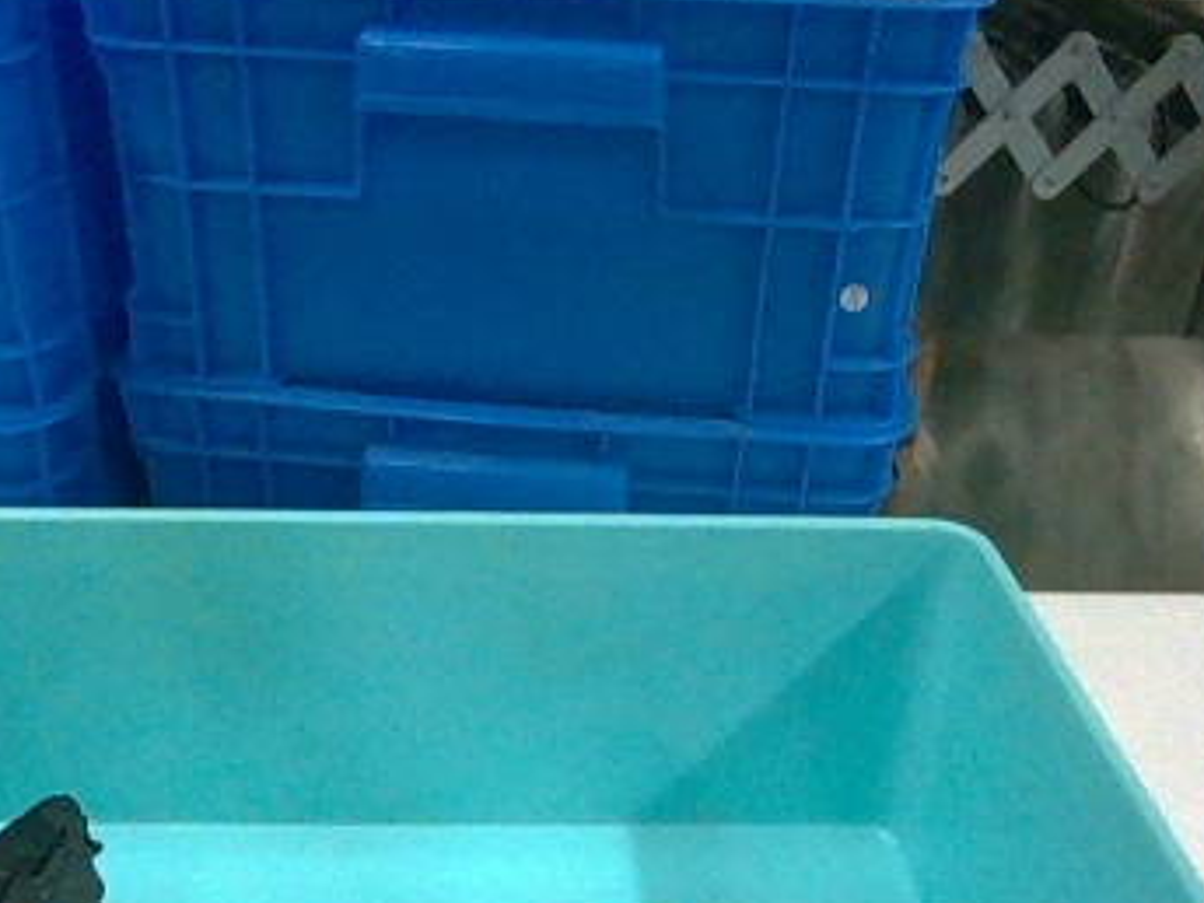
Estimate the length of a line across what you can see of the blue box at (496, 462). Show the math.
Physical size ≈ 29.7 cm
Opposite edges: (134, 439), (889, 487)
Apparent size = √((889 - 134)² + (487 - 439)²) = 757 px
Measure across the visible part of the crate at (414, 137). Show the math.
Physical size ≈ 29.0 cm
Opposite edges: (117, 126), (939, 159)
Apparent size = √((939 - 117)² + (159 - 126)²) = 823 px
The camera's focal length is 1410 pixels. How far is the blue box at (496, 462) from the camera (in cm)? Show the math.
Distance = focal length × physical size / apparent size = 1410 × 29.7 / 757 = 55.3 cm
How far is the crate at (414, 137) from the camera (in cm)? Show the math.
Distance = focal length × physical size / apparent size = 1410 × 29.0 / 823 = 49.7 cm
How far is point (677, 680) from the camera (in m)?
0.383
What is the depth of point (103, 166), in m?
0.535
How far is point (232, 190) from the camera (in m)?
0.504
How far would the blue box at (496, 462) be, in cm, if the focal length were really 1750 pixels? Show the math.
Distance = focal length × physical size / apparent size = 1750 × 29.7 / 757 = 68.7 cm
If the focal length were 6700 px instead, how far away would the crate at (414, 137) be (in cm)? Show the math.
Distance = focal length × physical size / apparent size = 6700 × 29.0 / 823 = 236.1 cm
